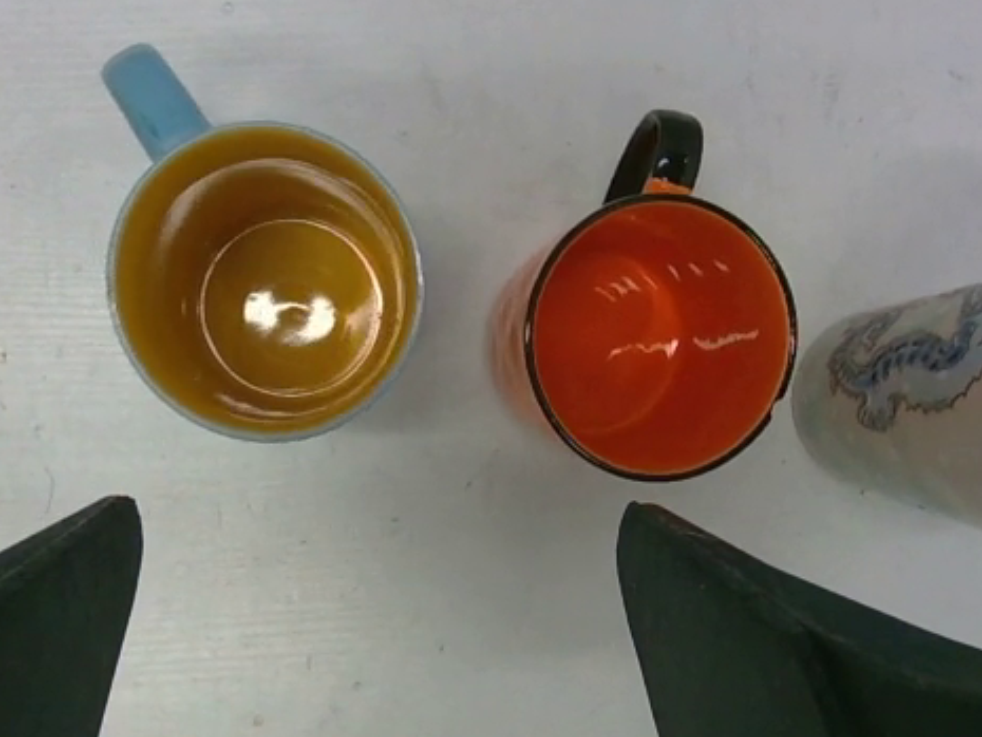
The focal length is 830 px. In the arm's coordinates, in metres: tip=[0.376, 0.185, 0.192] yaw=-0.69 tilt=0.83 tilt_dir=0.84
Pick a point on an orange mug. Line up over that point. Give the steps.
Orange mug: pixel (640, 338)
Going straight down, the gripper lands at: (365, 438)
Gap right in the image ≈ 0.111 m
Gap up in the image ≈ 0.041 m
Image right, in the arm's axes = (cos(yaw), sin(yaw)) = (cos(-0.69), sin(-0.69)) = (0.771, -0.637)
Image up, in the arm's axes = (-sin(yaw), cos(yaw)) = (0.637, 0.771)
Move = gap right * image right + gap up * image up = 0.111 * (0.771, -0.637) + 0.041 * (0.637, 0.771) = (0.112, -0.039) m
Target = tip + move = (0.376, 0.185) + (0.112, -0.039) = (0.488, 0.146) m
Length of the move = sqrt(0.112^2 + (-0.039)^2) = 0.119 m
Already lined up (within 0.02 m)? 0.119 >= 0.02, so no
